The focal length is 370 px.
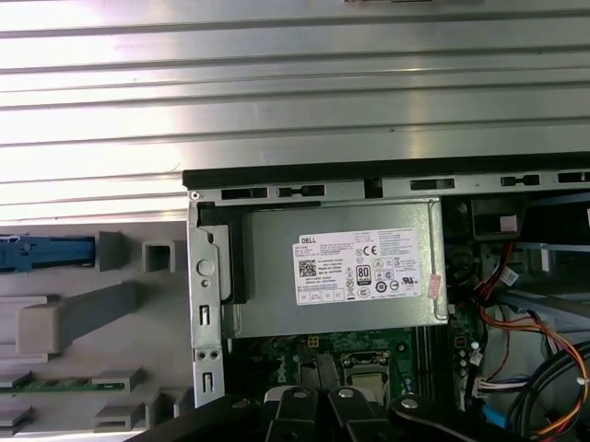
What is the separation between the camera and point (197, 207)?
0.692 feet

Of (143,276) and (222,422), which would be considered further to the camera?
(143,276)

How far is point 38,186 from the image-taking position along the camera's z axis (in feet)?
1.24

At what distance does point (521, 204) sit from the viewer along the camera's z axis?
0.23 meters

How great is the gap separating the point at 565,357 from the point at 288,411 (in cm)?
29.9

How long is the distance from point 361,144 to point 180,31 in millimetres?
227

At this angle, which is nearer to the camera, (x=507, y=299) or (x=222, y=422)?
(x=222, y=422)

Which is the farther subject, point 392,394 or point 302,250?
point 392,394

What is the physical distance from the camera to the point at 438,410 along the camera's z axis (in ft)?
0.34

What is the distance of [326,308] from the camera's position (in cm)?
22.1

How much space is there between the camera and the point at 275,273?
22.1 cm

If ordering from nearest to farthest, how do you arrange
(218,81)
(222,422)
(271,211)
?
(222,422) < (271,211) < (218,81)

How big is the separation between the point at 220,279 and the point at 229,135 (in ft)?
0.71

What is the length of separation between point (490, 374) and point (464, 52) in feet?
1.10

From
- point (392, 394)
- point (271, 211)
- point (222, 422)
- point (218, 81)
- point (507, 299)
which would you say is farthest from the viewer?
point (218, 81)

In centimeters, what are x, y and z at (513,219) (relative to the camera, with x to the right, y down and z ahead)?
(13.8, -0.3, 22.8)

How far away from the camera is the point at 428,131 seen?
1.273ft

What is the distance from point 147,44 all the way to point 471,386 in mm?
469

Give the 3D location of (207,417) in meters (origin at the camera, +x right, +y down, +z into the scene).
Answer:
(-0.023, 0.051, 0.096)

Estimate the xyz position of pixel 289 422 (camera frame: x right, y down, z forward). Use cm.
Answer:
(-0.1, 5.0, 9.1)

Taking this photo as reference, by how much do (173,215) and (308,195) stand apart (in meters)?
0.21

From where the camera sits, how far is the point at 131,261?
36.9 cm

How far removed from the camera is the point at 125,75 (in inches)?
15.03
